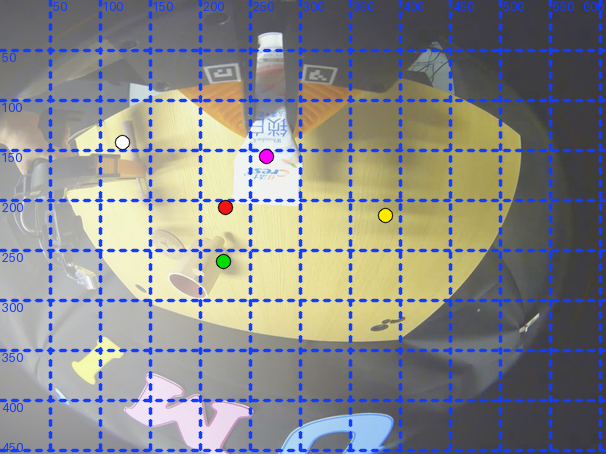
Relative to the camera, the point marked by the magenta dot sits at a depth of 12.5 centimetres.
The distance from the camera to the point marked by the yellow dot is 28.0 centimetres.
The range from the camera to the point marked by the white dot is 22.3 centimetres.
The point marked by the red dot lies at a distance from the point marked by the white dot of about 25.2 centimetres.
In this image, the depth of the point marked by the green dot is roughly 34.6 centimetres.
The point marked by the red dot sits 29.8 centimetres from the camera.
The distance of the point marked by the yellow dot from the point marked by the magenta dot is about 21.4 centimetres.
